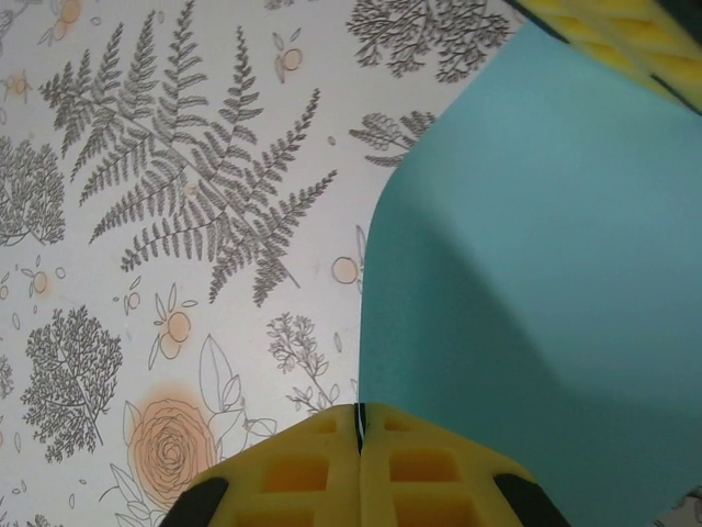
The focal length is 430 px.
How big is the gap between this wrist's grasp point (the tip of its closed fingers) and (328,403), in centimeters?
3.6

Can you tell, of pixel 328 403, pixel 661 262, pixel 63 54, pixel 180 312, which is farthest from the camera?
pixel 63 54

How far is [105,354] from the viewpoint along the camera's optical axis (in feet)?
0.541

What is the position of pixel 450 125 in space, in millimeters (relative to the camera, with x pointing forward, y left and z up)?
(115, -26, 37)

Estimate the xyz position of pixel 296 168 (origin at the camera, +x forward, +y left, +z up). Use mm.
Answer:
(138, 19, 30)

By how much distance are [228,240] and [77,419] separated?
0.326 feet

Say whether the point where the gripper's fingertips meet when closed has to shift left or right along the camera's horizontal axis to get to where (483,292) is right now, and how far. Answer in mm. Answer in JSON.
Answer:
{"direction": "right", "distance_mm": 29}

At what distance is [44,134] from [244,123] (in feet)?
0.364

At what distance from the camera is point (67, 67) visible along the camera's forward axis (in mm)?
189

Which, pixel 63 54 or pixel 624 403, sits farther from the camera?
pixel 63 54

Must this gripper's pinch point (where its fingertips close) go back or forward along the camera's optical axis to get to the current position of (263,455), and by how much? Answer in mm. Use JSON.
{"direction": "back", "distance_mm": 24}

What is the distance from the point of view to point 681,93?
8.5 cm

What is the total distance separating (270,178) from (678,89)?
0.109 m

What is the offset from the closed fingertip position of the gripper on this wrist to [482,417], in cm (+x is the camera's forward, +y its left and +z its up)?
(1.1, -3.0, -0.2)

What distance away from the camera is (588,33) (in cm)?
8.6

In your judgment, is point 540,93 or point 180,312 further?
point 180,312

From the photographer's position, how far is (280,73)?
144 millimetres

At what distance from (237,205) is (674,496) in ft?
0.463

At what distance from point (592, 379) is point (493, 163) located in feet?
0.179

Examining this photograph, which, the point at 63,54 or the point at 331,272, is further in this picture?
the point at 63,54

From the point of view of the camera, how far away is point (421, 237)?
0.105m

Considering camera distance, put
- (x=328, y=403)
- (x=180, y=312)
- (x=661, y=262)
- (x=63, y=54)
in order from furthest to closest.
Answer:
(x=63, y=54), (x=180, y=312), (x=328, y=403), (x=661, y=262)

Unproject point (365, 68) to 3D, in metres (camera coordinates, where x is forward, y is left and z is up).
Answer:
(0.132, -0.004, 0.060)

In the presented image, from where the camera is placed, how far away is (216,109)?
6.04 inches

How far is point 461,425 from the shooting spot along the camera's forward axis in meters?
0.105

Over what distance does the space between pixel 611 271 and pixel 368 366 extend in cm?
6.3

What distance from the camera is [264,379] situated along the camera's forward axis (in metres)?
0.137
